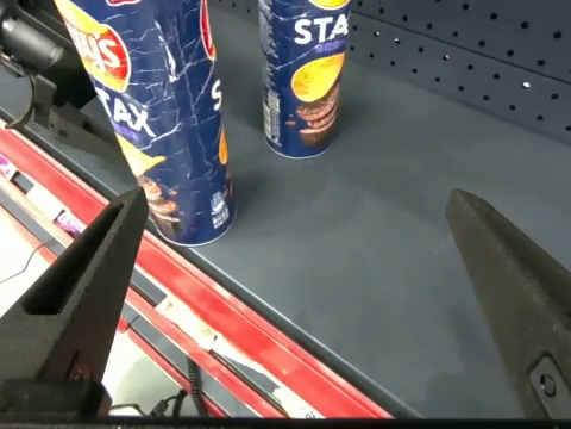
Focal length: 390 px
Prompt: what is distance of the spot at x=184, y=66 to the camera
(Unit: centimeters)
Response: 17.4 cm

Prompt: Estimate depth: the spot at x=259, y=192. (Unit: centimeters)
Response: 32.4 cm

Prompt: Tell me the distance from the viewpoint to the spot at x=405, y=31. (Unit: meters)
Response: 0.384 m

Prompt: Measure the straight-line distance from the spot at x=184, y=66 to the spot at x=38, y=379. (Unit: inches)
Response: 5.8 in

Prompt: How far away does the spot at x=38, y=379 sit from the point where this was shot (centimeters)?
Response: 5.9 cm

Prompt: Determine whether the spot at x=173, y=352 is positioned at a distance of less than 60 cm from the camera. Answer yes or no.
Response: no

